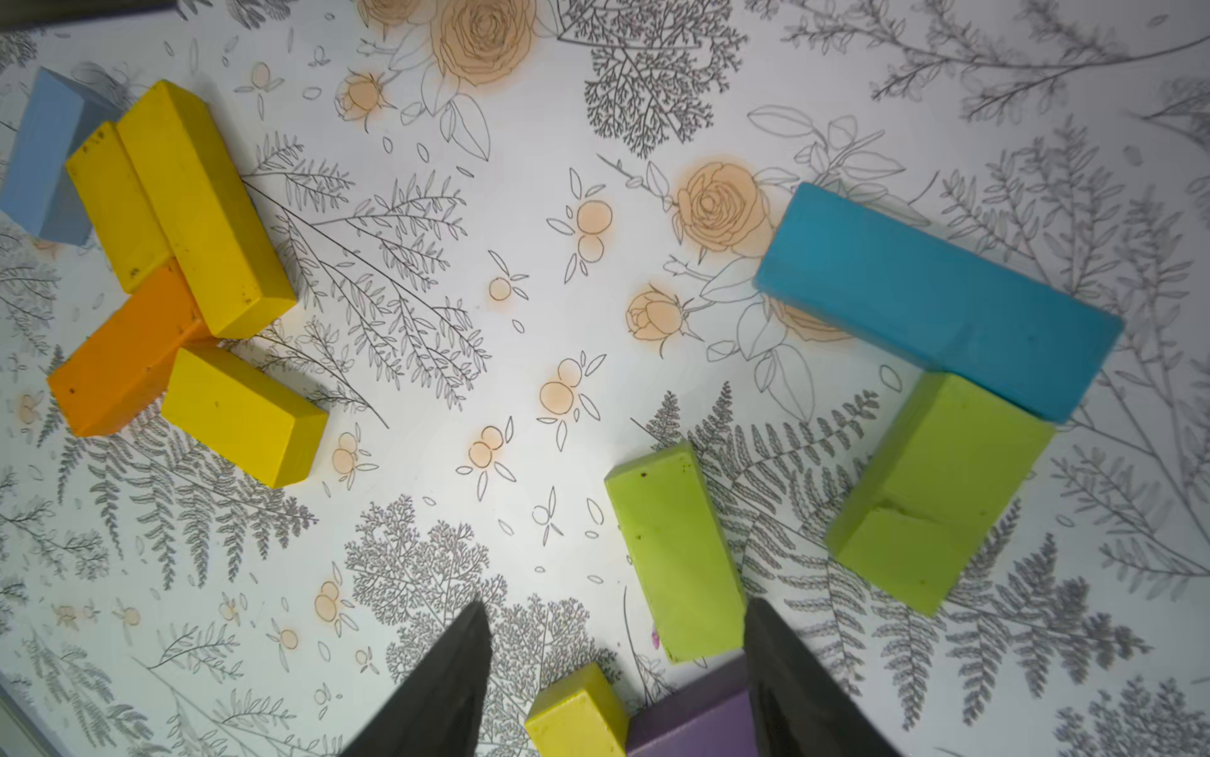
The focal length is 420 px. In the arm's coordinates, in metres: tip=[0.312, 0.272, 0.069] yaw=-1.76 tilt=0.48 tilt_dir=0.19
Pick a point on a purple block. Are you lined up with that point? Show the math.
Purple block: at (699, 723)
Spot straight below the gripper: (637, 548)
Offset right in the image: about 0.021 m
Offset up in the image: about -0.054 m
Image right, in the arm's axes = (cos(yaw), sin(yaw)) = (cos(-1.76), sin(-1.76)) = (-0.188, -0.982)
Image up, in the arm's axes = (-sin(yaw), cos(yaw)) = (0.982, -0.188)
Move = offset right * image right + offset up * image up = 0.021 * (-0.188, -0.982) + (-0.054) * (0.982, -0.188) = (-0.057, -0.010) m
Goal = tip + move = (0.312, 0.272) + (-0.057, -0.010) = (0.255, 0.262) m
Length of the move = sqrt((-0.057)^2 + (-0.010)^2) = 0.058 m
Lined up (within 0.02 m)? 0.058 >= 0.02, so no
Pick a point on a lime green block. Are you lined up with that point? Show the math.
Lime green block: at (657, 487)
Spot straight below the gripper: (637, 548)
Offset right in the image: about 0.007 m
Offset up in the image: about 0.019 m
Image right, in the arm's axes = (cos(yaw), sin(yaw)) = (cos(-1.76), sin(-1.76)) = (-0.188, -0.982)
Image up, in the arm's axes = (-sin(yaw), cos(yaw)) = (0.982, -0.188)
Move = offset right * image right + offset up * image up = 0.007 * (-0.188, -0.982) + 0.019 * (0.982, -0.188) = (0.017, -0.010) m
Goal = tip + move = (0.312, 0.272) + (0.017, -0.010) = (0.329, 0.262) m
Length of the move = sqrt(0.017^2 + (-0.010)^2) = 0.01972 m
Lined up (within 0.02 m)? 0.01972 < 0.02, so yes
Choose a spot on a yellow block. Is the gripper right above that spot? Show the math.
Yellow block: at (220, 243)
Spot straight below the gripper: (637, 548)
Offset right in the image: about -0.159 m
Offset up in the image: about 0.097 m
Image right, in the arm's axes = (cos(yaw), sin(yaw)) = (cos(-1.76), sin(-1.76)) = (-0.188, -0.982)
Image up, in the arm's axes = (-sin(yaw), cos(yaw)) = (0.982, -0.188)
Move = offset right * image right + offset up * image up = -0.159 * (-0.188, -0.982) + 0.097 * (0.982, -0.188) = (0.125, 0.138) m
Goal = tip + move = (0.312, 0.272) + (0.125, 0.138) = (0.437, 0.410) m
Length of the move = sqrt(0.125^2 + 0.138^2) = 0.186 m
Lined up (within 0.02 m)? 0.186 >= 0.02, so no
